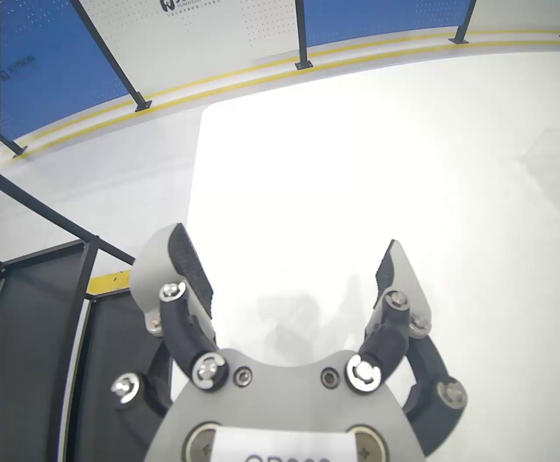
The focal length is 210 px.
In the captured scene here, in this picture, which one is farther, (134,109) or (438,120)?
(134,109)

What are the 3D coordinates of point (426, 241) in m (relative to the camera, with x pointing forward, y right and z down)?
(0.187, 0.128, 0.009)

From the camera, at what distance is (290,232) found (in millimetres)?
204

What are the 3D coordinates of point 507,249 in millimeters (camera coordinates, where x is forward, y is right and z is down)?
(175, 200, 17)

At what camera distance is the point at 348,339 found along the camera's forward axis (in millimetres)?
151

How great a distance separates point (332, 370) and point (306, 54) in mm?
2200

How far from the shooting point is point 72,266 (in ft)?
1.383

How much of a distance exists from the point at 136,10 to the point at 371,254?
5.799 ft

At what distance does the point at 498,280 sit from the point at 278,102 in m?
0.353

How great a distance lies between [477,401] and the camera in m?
0.123

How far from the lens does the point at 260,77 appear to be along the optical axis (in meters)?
1.552

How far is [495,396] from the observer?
122 millimetres

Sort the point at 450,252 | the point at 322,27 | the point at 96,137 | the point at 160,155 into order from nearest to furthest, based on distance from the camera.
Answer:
the point at 450,252 < the point at 160,155 < the point at 96,137 < the point at 322,27

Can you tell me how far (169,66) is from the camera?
129.3cm

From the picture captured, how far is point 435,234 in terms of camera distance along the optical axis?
19.0 cm

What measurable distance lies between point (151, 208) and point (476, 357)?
1.261 metres

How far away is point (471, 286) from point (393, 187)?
11.5cm

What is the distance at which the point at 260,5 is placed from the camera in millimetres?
1166

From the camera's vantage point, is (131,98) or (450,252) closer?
(450,252)

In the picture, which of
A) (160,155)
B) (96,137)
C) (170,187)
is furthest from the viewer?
(96,137)

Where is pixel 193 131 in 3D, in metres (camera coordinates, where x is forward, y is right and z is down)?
(1.313, -0.592, -0.636)

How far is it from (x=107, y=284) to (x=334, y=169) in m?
1.078

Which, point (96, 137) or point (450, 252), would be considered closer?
point (450, 252)
